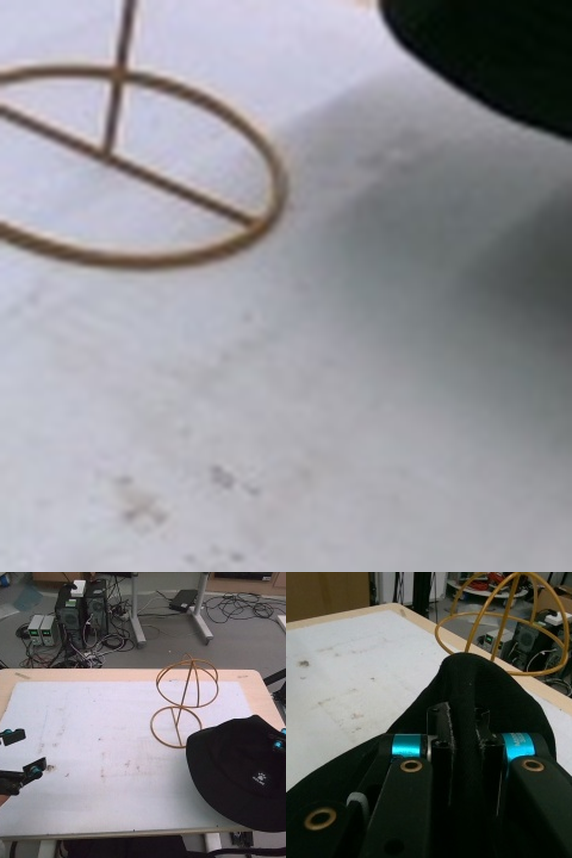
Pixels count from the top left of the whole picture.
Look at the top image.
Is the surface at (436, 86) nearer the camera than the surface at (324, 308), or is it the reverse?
the surface at (324, 308)
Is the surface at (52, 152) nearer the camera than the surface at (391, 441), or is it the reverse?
the surface at (391, 441)
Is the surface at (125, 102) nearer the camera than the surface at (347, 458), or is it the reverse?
the surface at (347, 458)
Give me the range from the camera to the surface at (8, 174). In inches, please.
~19.7 inches
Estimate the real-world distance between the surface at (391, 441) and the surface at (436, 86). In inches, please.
~11.2 inches
